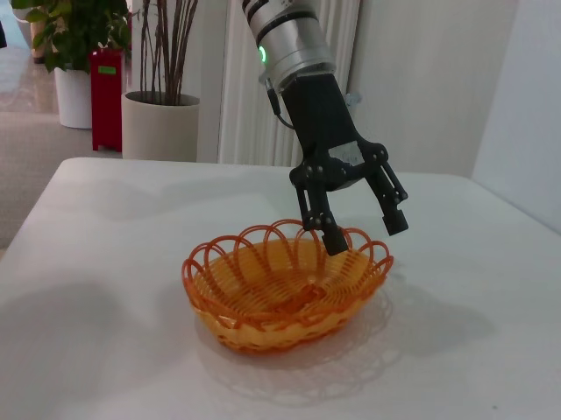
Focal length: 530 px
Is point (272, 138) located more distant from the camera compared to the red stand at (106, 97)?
no
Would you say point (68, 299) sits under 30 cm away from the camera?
no
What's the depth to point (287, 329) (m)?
0.339 m
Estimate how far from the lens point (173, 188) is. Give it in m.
0.649 m
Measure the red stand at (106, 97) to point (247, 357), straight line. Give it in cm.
310.9 cm
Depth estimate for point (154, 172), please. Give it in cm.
69.6 cm
